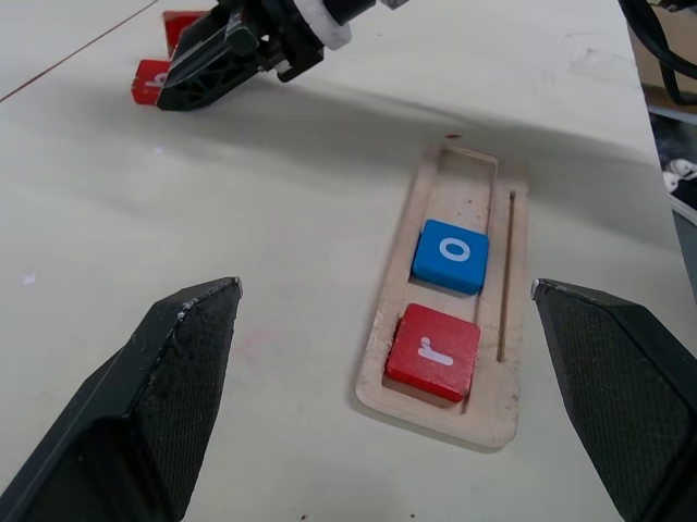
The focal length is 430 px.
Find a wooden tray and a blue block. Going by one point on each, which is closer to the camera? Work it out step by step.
Wooden tray: pixel (473, 190), depth ~ 23.3 cm
Blue block: pixel (451, 252), depth ~ 19.4 cm
Comparison: 19.4 < 23.3
Closer to the camera: blue block
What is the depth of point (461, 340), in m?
0.166
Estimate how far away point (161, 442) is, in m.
0.063
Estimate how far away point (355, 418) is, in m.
0.152
